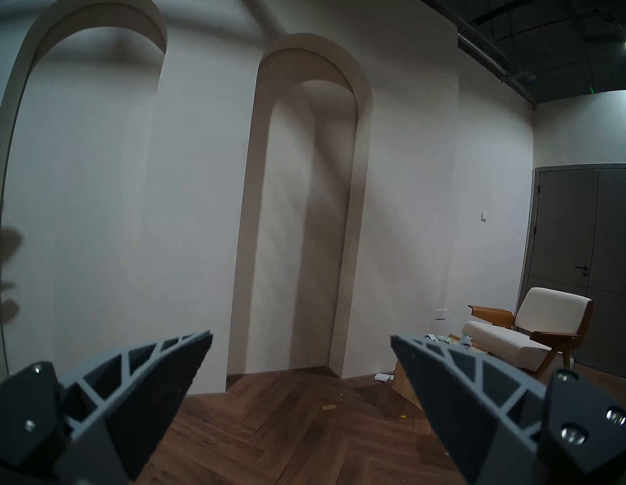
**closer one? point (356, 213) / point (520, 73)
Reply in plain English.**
When point (356, 213) and point (520, 73) are compared by distance to the camera, the closer is point (356, 213).

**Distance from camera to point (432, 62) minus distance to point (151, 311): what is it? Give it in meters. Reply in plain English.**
Taking point (151, 311) as the reference, point (432, 62) is farther away by 0.80 m.

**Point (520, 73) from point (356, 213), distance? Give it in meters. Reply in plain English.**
A straight line from point (520, 73) to point (356, 213) would be 2.86 m long.

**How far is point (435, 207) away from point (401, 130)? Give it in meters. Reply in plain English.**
The vector from point (435, 207) to point (401, 130) has a length of 0.65 m.

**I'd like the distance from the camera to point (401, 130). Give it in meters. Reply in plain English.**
The distance between the lens and point (401, 130) is 1.98 m.

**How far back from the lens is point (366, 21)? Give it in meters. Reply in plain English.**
The range from the camera to point (366, 21) is 1.81 m.

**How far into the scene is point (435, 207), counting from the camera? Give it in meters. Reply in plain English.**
From the look of it, point (435, 207) is 2.18 m from the camera.

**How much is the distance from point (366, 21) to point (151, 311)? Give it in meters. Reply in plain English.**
The estimated distance from point (151, 311) to point (366, 21) is 2.30 m.

